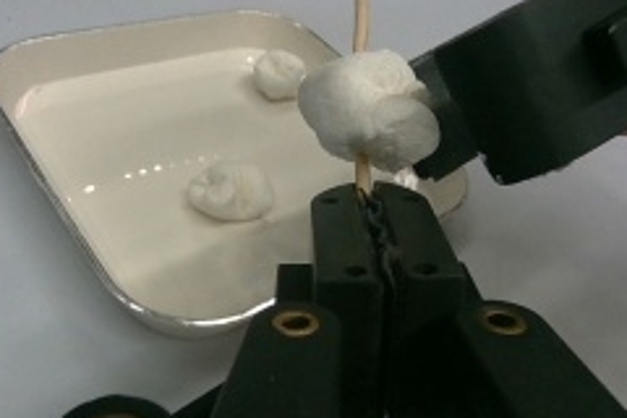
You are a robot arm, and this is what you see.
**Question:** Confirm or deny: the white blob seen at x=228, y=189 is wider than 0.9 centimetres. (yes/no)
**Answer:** Yes

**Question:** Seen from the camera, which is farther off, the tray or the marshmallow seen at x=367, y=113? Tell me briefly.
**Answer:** I'd go with the tray.

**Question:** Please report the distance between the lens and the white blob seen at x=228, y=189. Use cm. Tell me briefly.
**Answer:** Looks like 20.1 centimetres.

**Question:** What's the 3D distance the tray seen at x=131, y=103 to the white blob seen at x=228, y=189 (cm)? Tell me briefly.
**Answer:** About 7.1 centimetres apart.

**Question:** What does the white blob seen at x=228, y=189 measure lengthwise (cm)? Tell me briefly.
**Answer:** It's about 2.9 centimetres long.

